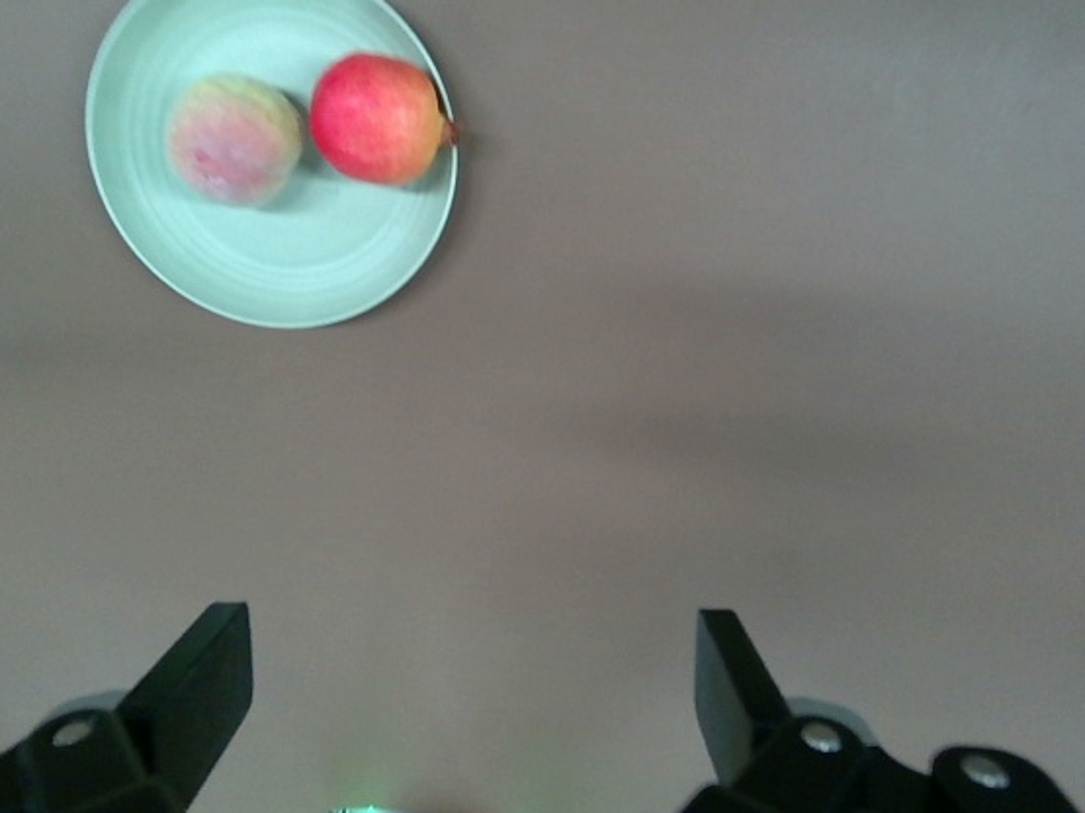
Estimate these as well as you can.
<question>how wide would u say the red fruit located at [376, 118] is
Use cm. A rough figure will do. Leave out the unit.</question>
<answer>8</answer>
